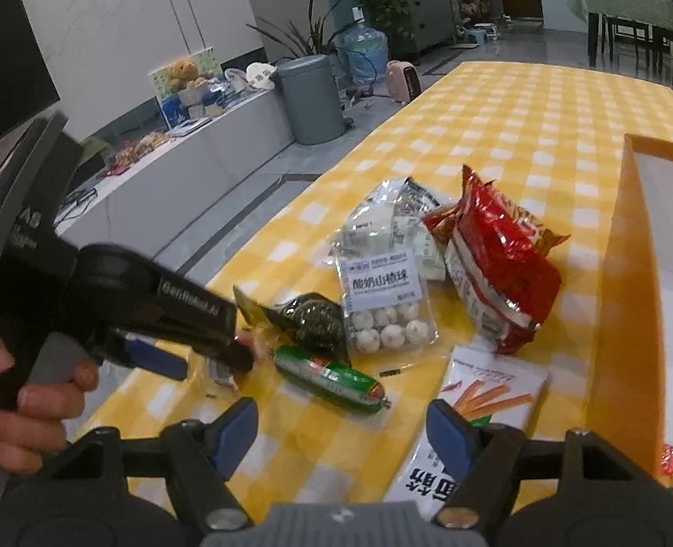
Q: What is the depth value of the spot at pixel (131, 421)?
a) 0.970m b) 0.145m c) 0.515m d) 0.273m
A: d) 0.273m
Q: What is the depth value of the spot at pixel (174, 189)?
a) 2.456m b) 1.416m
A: b) 1.416m
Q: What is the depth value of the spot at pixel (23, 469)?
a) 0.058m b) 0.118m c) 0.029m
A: b) 0.118m
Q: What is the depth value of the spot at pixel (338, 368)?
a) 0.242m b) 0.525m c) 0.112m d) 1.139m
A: a) 0.242m
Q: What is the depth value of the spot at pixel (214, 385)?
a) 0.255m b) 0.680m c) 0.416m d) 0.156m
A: a) 0.255m
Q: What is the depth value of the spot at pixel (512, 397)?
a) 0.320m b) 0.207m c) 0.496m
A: b) 0.207m
